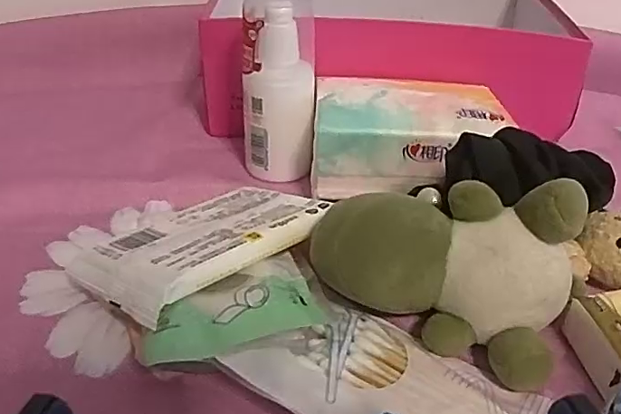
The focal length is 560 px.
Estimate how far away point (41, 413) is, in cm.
9.0
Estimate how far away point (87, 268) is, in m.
0.249
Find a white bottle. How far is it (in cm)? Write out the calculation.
Position in the image: (281, 89)
Endpoints: (243, 91), (314, 91)
Size in the image = 314 − 243 = 71 px
True size ≈ 4.3 cm
Depth = focal length × true size ÷ size in the image = 560 × 4.3 ÷ 71 = 33.9 cm
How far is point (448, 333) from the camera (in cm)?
23.5
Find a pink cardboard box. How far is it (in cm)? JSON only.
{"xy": [361, 27], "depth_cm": 35.1}
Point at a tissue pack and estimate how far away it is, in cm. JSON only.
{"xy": [381, 133], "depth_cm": 30.9}
